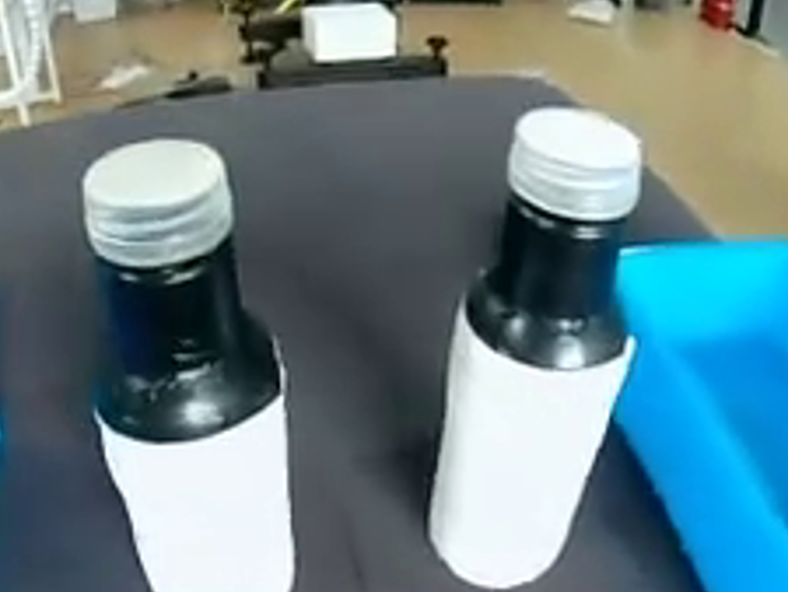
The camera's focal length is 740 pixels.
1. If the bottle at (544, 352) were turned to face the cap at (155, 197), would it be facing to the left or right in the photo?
left
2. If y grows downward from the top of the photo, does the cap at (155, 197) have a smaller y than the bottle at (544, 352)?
yes
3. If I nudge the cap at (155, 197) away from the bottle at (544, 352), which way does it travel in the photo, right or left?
left
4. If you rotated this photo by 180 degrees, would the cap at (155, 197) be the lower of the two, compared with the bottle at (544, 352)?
yes
